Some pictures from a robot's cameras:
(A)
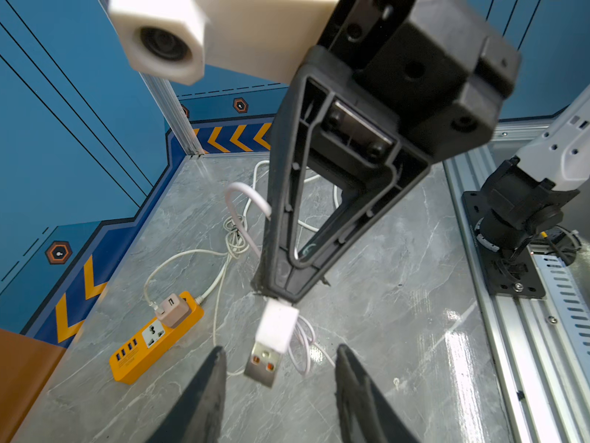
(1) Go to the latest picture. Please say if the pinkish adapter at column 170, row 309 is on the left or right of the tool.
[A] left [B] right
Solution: A
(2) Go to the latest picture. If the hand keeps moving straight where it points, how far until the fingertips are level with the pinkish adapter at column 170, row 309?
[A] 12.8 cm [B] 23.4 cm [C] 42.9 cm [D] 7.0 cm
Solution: B
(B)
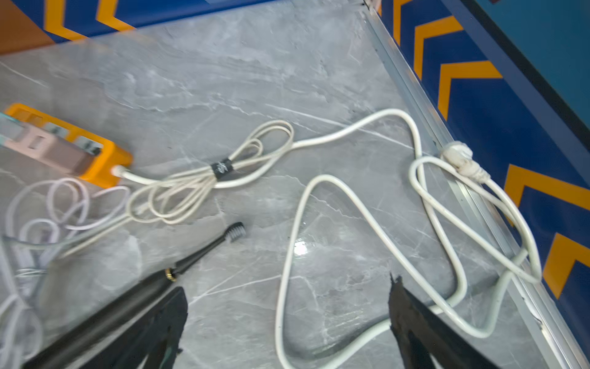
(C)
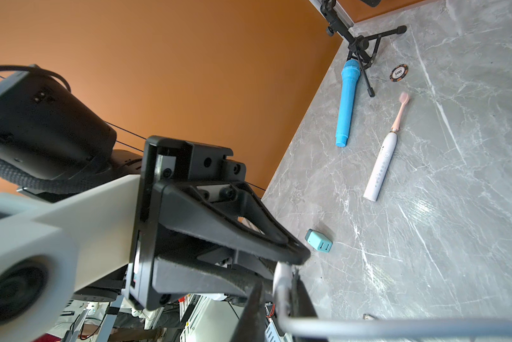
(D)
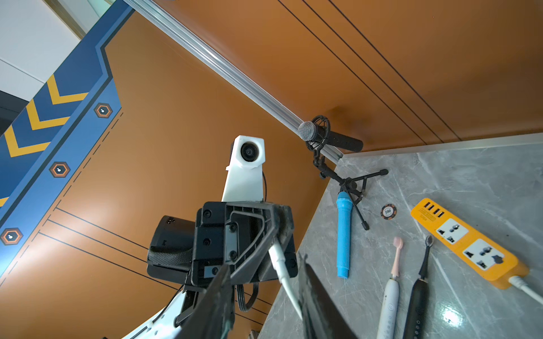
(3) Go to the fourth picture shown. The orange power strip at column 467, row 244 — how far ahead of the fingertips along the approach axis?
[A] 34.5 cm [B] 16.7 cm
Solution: B
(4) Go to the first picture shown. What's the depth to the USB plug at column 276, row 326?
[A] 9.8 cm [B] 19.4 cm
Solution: A
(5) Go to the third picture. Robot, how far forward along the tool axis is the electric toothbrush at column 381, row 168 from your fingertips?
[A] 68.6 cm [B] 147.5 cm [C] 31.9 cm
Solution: C
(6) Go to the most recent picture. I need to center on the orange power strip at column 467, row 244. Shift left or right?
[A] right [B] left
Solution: A
